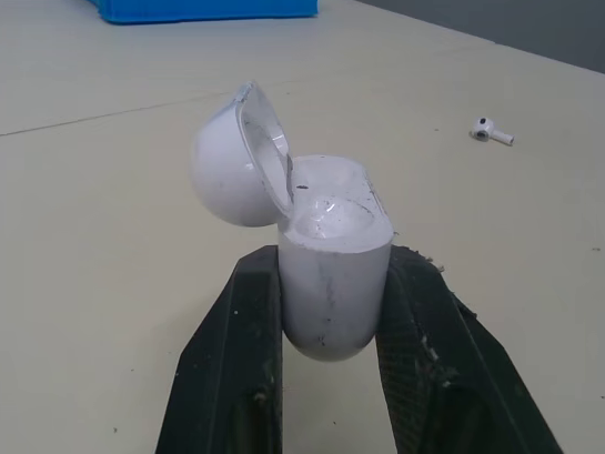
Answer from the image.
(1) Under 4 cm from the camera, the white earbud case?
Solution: Nope
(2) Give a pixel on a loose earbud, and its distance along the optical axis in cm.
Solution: [490, 130], 32.9 cm
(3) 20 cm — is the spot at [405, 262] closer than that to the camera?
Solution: Yep
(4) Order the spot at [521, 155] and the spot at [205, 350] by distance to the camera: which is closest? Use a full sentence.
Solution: Depth-wise, of the spot at [521, 155] and the spot at [205, 350], the nearer is the spot at [205, 350].
